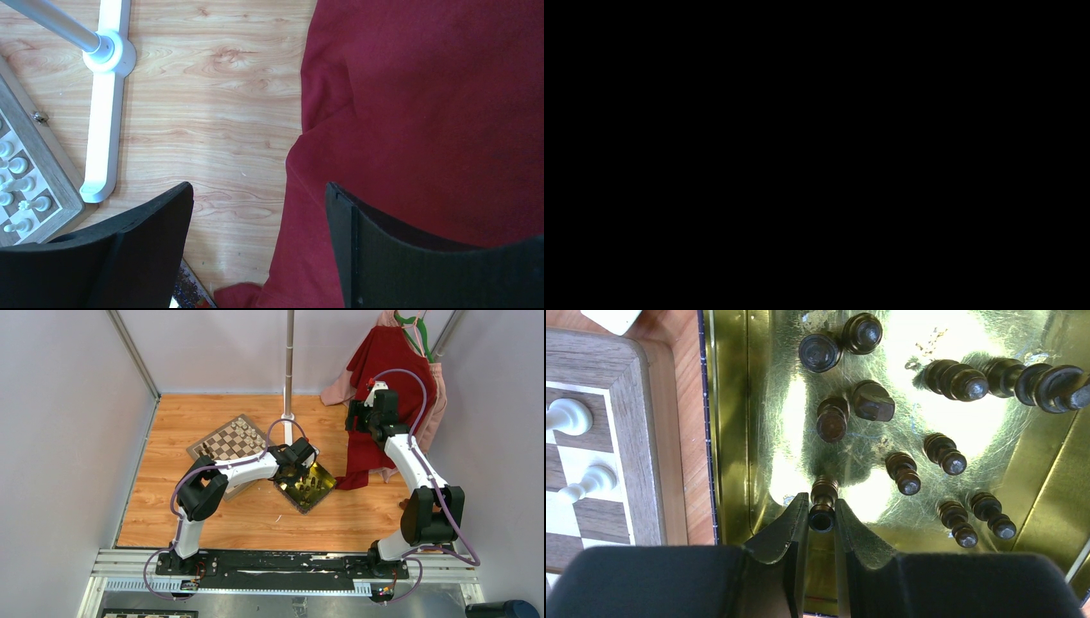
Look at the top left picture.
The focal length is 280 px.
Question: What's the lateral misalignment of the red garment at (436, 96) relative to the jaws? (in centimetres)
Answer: 10.6 cm to the right

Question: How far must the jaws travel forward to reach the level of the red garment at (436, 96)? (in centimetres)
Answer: 5.0 cm

